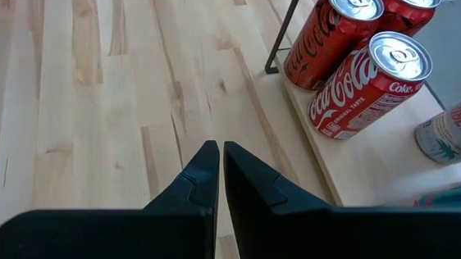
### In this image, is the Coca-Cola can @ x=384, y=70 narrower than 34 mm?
no

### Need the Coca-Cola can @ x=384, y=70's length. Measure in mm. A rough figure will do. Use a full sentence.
The longest measurement of the Coca-Cola can @ x=384, y=70 is around 126 mm.

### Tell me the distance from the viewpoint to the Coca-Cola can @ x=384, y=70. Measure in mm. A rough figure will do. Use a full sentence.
Seen from the camera, the Coca-Cola can @ x=384, y=70 lies at a depth of 219 mm.

